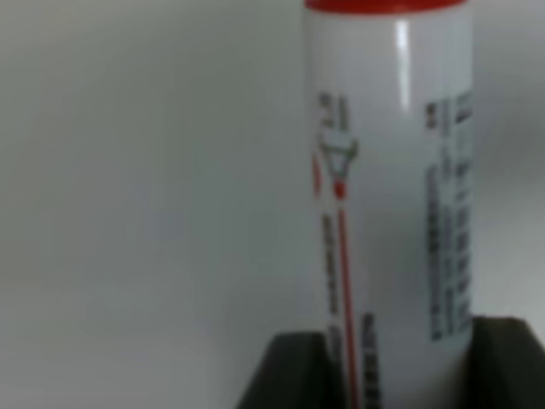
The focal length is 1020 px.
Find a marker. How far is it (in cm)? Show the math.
Position in the image: (389, 41)
Edge pixels: (323, 249), (468, 249)
Apparent size = 468 − 323 = 145 px
Real size ≈ 1.4 cm
Depth = focal length × real size ÷ apparent size = 1020 × 1.4 ÷ 145 = 9.8 cm
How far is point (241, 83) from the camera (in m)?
0.149
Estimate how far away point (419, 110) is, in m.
0.092
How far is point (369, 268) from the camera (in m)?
0.097
